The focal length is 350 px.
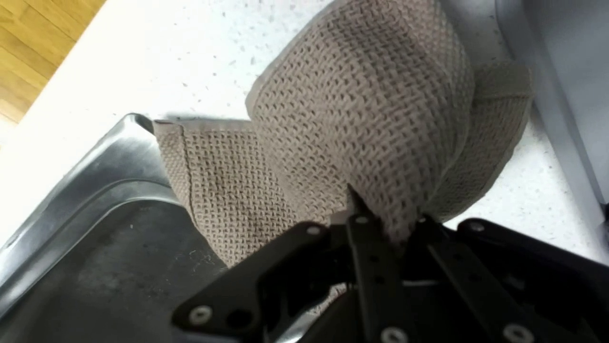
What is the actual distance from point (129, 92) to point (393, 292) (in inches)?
7.88

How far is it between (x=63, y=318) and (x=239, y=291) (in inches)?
21.62

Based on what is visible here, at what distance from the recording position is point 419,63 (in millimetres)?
139

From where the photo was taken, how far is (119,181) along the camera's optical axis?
258 millimetres

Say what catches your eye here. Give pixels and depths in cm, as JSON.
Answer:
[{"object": "tan waffle-weave cloth", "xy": [351, 95], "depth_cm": 14.3}]

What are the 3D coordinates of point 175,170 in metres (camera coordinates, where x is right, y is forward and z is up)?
(-0.085, 0.227, 0.001)

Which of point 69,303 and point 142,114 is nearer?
point 142,114

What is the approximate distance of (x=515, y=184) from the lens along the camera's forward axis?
0.242 metres

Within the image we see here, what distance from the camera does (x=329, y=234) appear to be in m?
0.121

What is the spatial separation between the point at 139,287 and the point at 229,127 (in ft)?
1.333

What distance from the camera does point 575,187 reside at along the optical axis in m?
0.238

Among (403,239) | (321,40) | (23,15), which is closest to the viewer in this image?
(403,239)

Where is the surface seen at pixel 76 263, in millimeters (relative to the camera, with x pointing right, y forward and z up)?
(-317, 481, -126)

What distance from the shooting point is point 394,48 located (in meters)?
0.143

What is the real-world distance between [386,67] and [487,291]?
90mm

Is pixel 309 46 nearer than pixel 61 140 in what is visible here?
Yes

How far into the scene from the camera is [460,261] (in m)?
0.097

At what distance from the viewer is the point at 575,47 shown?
185 mm
